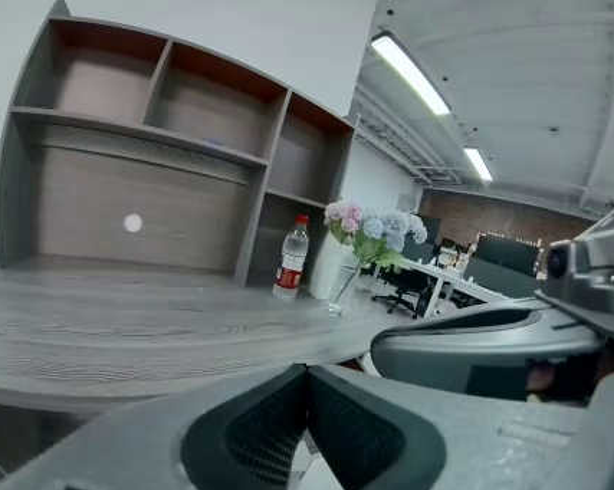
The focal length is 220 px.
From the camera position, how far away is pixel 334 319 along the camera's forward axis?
52.1cm

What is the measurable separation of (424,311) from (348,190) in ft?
8.500

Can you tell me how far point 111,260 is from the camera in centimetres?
46.9

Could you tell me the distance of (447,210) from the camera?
4.763 meters

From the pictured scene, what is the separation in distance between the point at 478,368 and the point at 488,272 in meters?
2.458

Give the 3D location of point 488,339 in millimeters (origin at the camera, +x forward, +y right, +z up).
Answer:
(71, 77, -39)

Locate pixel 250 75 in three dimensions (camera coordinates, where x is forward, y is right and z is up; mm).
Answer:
(467, -139, 429)

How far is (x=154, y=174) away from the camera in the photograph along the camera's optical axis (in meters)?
0.495

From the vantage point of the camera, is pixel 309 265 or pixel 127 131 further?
pixel 309 265

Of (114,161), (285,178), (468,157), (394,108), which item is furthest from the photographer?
(468,157)

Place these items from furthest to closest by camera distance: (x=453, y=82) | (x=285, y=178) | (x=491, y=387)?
1. (x=453, y=82)
2. (x=285, y=178)
3. (x=491, y=387)

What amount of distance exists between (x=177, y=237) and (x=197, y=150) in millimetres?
249

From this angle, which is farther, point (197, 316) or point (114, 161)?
point (114, 161)

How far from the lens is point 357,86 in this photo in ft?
8.444

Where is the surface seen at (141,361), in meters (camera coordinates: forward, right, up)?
(0.223, -0.220, -0.151)

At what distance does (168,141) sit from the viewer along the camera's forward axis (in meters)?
0.436

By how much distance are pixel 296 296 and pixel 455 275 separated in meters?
2.159

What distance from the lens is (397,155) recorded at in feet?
14.004

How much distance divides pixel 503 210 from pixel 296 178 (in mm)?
5297

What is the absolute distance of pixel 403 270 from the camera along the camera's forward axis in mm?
3097

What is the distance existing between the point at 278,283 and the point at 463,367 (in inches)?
20.23

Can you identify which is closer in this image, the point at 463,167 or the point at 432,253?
the point at 432,253

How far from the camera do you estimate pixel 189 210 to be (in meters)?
0.569
